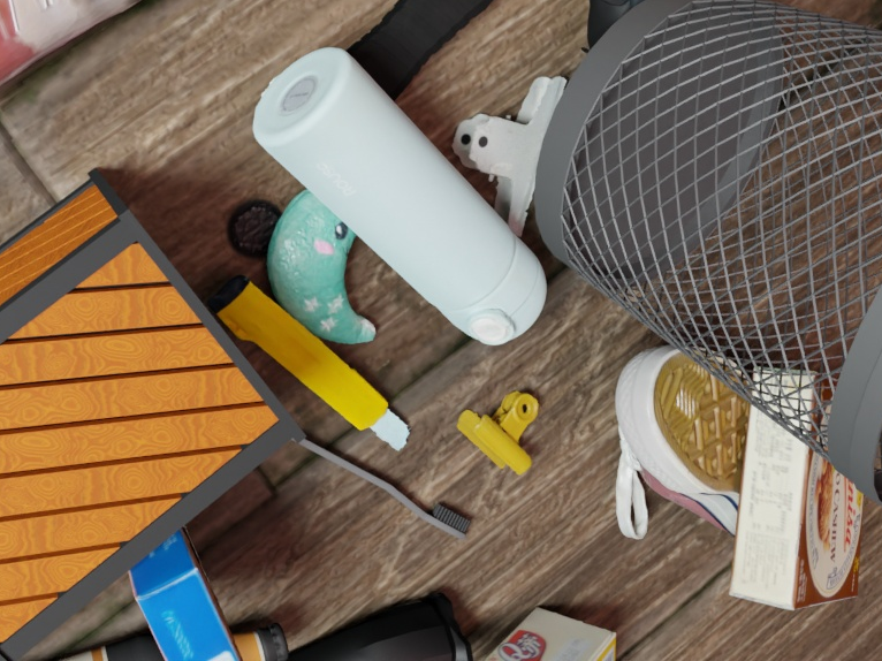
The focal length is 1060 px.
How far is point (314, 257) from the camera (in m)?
0.609
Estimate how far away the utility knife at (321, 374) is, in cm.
63.3
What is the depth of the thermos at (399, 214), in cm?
59.1
